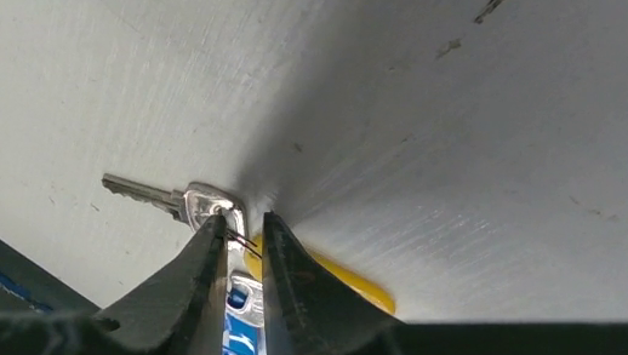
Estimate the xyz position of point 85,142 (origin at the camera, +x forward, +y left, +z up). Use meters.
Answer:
(0.158, 0.072, 0.011)

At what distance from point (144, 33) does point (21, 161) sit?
9.6 cm

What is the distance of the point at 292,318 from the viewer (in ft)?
0.26

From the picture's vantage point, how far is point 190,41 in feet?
0.38

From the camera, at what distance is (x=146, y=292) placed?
0.286ft

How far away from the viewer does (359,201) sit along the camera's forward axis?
0.13 metres

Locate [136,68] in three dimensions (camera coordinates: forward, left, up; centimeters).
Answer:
(12.8, 4.5, 2.8)

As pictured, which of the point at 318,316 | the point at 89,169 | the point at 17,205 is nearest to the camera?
the point at 318,316

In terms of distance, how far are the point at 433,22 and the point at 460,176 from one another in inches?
1.43

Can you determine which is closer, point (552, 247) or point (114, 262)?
point (552, 247)

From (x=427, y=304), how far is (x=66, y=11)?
0.12 m

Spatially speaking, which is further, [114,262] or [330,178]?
[114,262]

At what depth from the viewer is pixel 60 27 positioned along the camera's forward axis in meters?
0.13

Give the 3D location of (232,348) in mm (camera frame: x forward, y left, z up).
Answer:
(209, 33, -68)

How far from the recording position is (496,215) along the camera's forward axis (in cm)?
12.1

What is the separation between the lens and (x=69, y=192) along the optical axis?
182 mm

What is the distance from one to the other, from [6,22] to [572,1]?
0.436 feet

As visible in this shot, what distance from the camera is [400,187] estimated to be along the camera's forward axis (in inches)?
4.94

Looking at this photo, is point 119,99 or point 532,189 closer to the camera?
point 532,189

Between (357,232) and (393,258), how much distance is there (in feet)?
0.04

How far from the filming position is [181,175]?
152 millimetres

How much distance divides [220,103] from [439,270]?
7.1 cm

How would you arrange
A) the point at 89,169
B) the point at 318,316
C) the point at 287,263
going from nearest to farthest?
the point at 318,316 → the point at 287,263 → the point at 89,169
